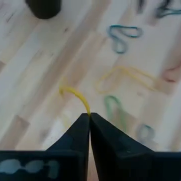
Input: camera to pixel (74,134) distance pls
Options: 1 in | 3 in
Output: 3 in
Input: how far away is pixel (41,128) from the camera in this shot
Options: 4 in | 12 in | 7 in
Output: 12 in
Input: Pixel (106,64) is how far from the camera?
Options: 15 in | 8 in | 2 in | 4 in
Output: 15 in
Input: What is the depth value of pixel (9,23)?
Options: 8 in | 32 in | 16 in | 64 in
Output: 16 in
